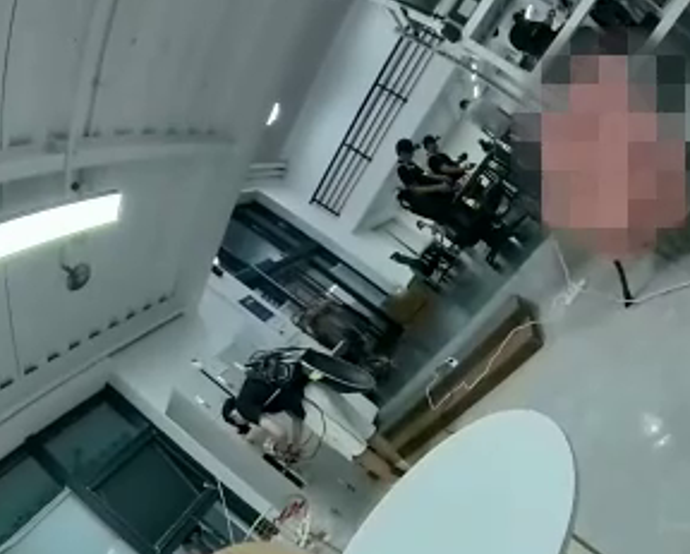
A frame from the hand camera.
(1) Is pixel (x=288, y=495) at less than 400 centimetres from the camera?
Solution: Yes
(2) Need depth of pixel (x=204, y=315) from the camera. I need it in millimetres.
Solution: Approx. 4066 millimetres
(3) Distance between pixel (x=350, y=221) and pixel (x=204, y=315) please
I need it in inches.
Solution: Approx. 144.5 inches
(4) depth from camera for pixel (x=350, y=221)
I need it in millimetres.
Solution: Approx. 6976 millimetres
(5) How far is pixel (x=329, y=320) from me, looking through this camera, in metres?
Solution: Approx. 4.906 metres
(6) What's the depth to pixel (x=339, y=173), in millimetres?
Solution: Approx. 6901 millimetres
